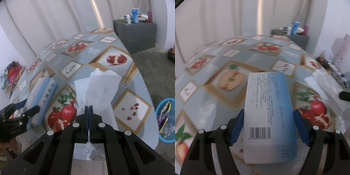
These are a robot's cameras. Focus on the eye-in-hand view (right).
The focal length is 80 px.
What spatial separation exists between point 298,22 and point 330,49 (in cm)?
91.0

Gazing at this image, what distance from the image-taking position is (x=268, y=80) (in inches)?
5.75

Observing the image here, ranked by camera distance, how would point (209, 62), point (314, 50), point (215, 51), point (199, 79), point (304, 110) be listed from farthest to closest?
point (314, 50) → point (215, 51) → point (209, 62) → point (199, 79) → point (304, 110)

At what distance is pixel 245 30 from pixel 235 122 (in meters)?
1.095

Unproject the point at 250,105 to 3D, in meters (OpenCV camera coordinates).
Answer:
(-0.017, 0.026, 0.116)

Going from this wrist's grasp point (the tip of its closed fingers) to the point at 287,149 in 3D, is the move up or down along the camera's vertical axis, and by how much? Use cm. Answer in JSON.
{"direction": "down", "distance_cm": 3.4}

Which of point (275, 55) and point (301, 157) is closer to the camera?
point (301, 157)

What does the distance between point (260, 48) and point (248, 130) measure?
0.305 m

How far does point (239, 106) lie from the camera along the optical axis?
0.150 metres

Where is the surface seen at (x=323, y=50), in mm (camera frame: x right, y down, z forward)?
(1068, -683, 1082)

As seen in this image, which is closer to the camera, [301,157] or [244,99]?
[301,157]

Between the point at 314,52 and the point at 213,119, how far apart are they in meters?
1.502

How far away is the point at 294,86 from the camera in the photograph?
0.184 meters

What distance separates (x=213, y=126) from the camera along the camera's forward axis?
11.9 cm

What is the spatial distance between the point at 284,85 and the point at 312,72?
6.05 inches

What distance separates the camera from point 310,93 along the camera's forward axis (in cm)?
17.2

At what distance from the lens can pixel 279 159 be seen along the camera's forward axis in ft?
0.223

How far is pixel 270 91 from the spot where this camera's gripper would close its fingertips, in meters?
0.034

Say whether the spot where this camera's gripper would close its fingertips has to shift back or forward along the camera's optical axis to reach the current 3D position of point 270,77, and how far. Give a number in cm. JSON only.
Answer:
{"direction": "forward", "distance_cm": 2.1}

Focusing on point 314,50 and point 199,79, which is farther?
point 314,50

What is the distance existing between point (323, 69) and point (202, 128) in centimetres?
39.6

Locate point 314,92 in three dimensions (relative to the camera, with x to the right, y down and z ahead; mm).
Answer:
(124, 13, 172)

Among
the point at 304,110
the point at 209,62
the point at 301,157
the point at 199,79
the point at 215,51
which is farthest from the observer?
the point at 215,51

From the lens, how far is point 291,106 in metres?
0.114

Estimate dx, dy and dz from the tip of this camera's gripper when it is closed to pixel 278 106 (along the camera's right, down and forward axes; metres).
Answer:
(0.013, -0.013, -0.014)

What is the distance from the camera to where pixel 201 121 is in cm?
12.2

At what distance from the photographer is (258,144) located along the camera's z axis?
8.2cm
